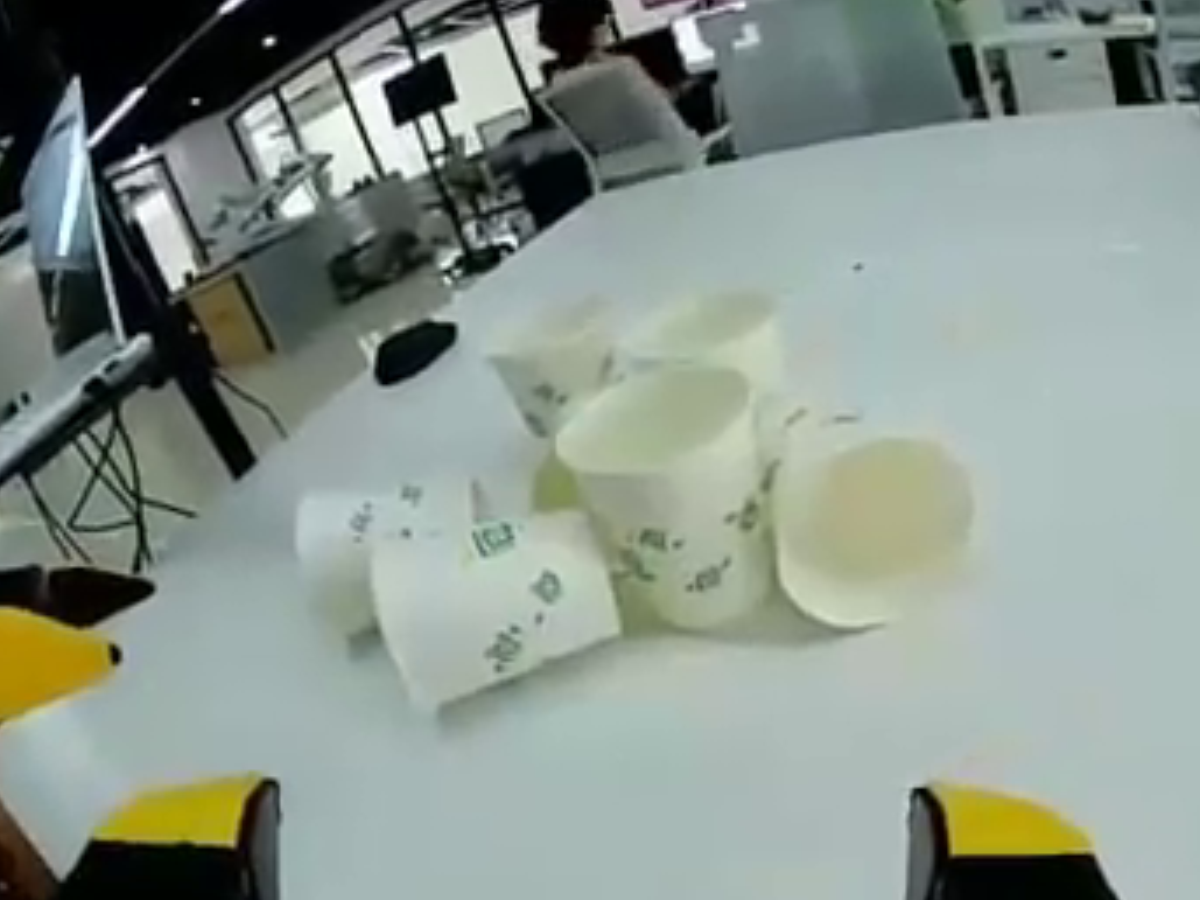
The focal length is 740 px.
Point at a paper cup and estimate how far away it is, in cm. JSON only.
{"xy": [680, 492], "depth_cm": 24.1}
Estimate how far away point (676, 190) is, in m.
0.999
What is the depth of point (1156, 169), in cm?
52.7
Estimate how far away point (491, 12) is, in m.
4.863
